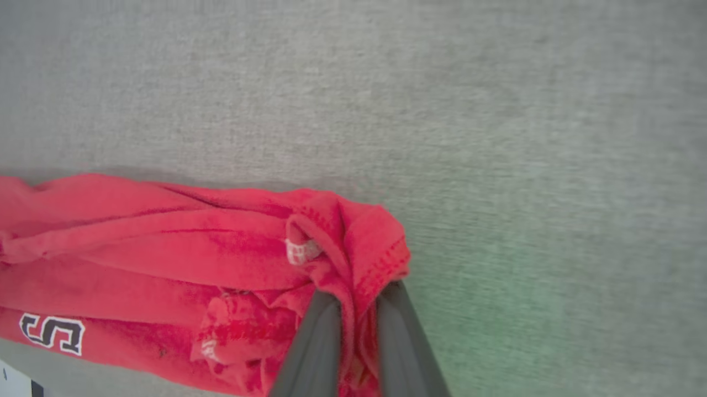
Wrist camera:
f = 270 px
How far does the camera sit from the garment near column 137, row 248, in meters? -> About 0.121 m
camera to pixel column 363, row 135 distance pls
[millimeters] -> About 111 mm
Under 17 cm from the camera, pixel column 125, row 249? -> Yes
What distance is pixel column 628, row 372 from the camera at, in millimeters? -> About 92 mm
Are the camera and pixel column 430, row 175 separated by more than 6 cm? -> Yes
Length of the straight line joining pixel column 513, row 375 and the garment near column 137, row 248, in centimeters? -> About 16.5 cm
